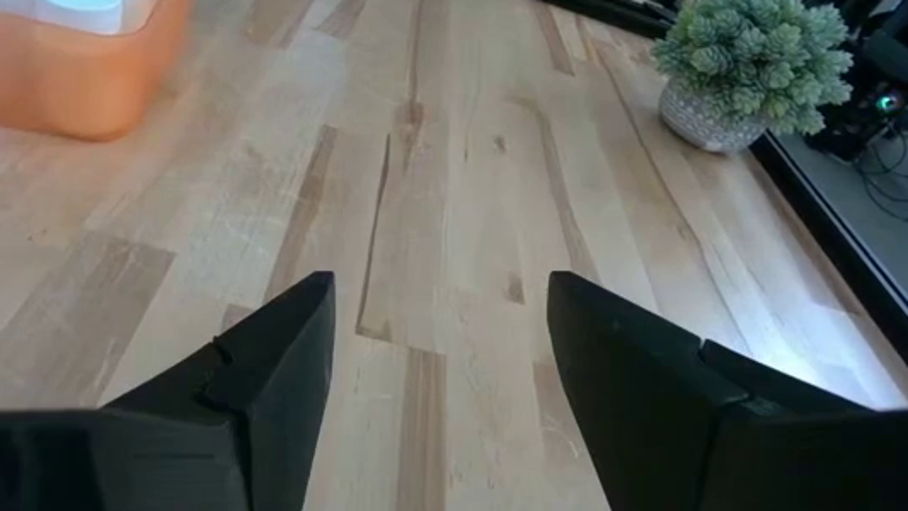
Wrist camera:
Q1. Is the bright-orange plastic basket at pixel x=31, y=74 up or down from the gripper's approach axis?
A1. up

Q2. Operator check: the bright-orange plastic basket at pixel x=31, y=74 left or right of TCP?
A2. left

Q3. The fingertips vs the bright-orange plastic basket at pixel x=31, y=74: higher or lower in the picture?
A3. lower

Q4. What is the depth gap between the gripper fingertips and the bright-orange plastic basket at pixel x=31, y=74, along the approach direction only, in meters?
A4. 0.173

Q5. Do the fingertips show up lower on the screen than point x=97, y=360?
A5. no

